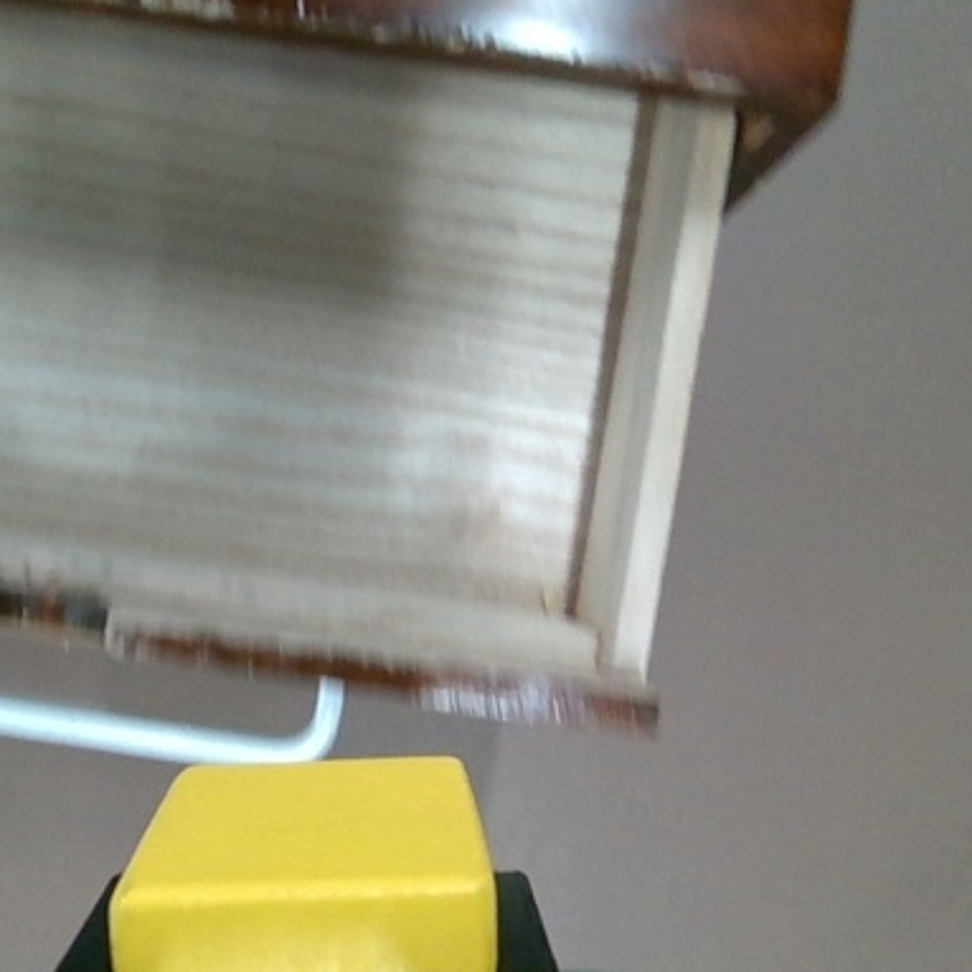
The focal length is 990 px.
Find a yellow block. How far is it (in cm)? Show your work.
Position in the image: (303, 914)
Edges: (112, 963), (493, 963)
Size in pixels = 493 - 112 = 381 px
True size ≈ 4.7 cm
Depth = focal length · true size / size in pixels = 990 · 4.7 / 381 = 12.2 cm
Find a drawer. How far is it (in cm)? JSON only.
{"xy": [280, 354], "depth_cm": 30.1}
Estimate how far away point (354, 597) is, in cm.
29.1
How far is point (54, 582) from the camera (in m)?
0.259
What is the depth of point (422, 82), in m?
0.299
